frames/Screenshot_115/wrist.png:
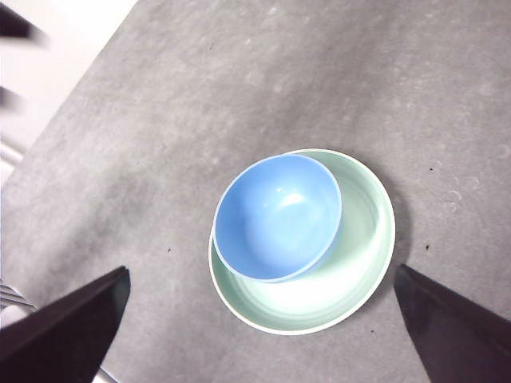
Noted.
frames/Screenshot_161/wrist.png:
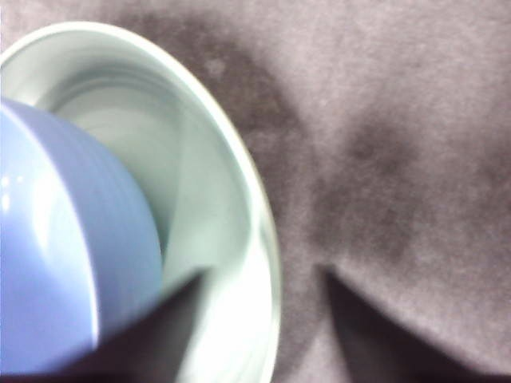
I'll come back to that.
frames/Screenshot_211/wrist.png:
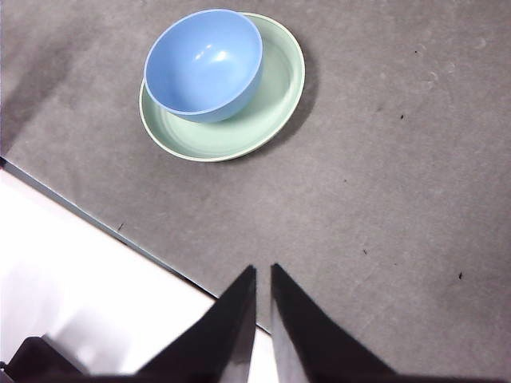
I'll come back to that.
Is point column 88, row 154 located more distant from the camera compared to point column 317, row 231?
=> Yes
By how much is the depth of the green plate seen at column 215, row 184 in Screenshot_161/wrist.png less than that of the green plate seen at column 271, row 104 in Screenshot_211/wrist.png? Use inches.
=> 10.2 in
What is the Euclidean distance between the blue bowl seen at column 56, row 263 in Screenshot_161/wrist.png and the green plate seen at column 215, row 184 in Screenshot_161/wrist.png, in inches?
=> 3.7 in
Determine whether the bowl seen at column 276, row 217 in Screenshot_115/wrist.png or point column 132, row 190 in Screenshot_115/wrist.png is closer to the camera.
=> The bowl seen at column 276, row 217 in Screenshot_115/wrist.png
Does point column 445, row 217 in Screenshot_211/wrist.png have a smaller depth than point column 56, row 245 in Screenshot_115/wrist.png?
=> Yes
